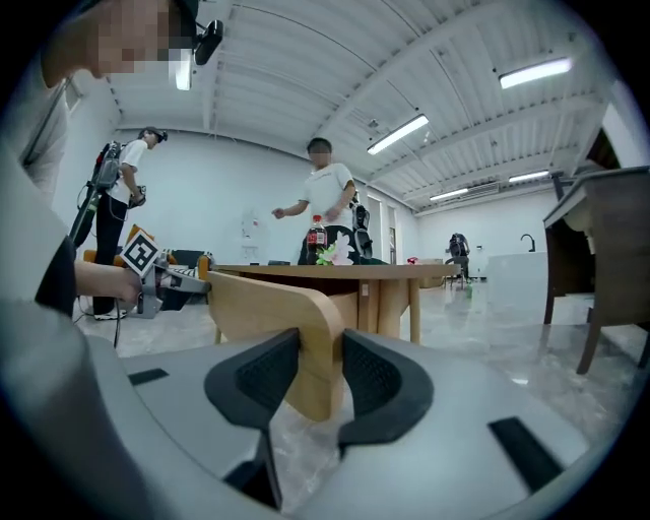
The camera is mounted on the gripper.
### Which one's nearer, point 207,213 or point 442,303?
point 442,303

### Which one's nearer, point 360,193 or point 403,152?
point 403,152

### Which one's nearer, point 235,132 or point 453,261?
point 235,132

### Please tell me the depth of point 298,176 as seen from the camera. Measure in meters.
2.91 m

